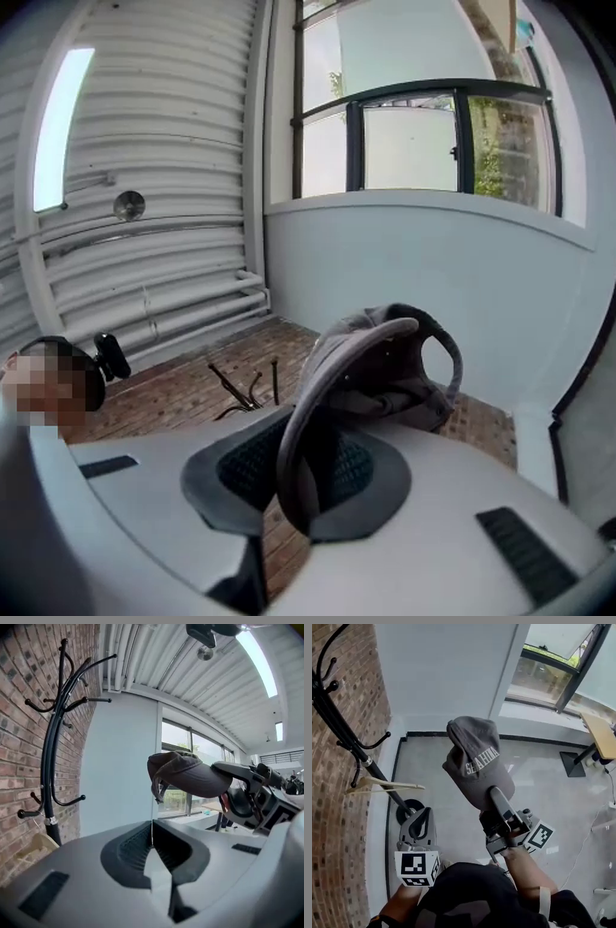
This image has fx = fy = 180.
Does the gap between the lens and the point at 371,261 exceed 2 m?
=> No.
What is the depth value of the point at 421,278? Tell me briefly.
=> 1.01 m or so.
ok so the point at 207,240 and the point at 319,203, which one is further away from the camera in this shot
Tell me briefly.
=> The point at 207,240 sits farther back.
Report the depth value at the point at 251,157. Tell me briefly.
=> Roughly 1.44 m from the viewpoint.
